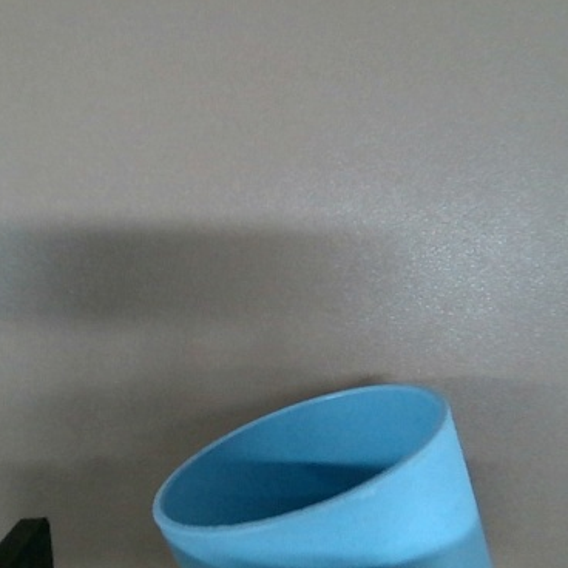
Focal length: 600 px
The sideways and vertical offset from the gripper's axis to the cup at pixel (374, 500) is 0.034 metres right and 0.023 metres up.
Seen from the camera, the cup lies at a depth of 0.128 metres.
